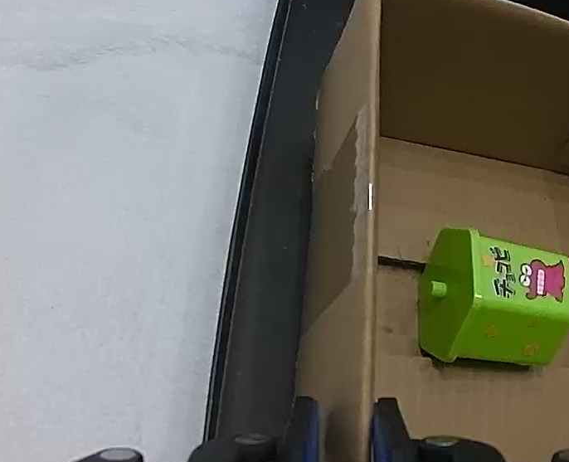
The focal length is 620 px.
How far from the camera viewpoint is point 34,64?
304 millimetres

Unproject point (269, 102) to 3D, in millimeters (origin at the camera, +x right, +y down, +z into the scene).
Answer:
(-8, -61, 291)

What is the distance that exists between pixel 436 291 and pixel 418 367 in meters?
0.030

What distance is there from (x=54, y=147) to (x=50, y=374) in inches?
4.34

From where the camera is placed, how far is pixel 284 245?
262mm

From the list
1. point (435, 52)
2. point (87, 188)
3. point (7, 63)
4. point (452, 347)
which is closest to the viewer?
point (452, 347)

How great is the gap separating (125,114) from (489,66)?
0.171m

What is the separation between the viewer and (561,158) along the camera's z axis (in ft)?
0.924

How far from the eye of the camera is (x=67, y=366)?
23.0cm

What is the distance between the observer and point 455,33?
0.757 feet

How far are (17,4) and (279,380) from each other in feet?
0.871

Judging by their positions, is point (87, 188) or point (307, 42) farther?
point (307, 42)

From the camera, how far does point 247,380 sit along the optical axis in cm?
23.3

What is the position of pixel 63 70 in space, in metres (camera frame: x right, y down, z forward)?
(-0.117, -0.085, 0.304)

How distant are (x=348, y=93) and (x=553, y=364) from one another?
0.144 meters

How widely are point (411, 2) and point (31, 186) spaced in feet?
0.598

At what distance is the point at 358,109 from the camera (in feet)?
0.601

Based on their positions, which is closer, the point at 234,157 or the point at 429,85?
the point at 429,85

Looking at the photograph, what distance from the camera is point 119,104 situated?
0.296 metres

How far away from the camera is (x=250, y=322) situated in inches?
9.62

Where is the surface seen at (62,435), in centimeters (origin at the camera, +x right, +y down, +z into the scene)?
(-8.6, 7.6, 21.6)

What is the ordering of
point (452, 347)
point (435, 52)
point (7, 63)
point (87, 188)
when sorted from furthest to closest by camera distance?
point (7, 63) > point (87, 188) > point (435, 52) > point (452, 347)

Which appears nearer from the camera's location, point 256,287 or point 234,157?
point 256,287
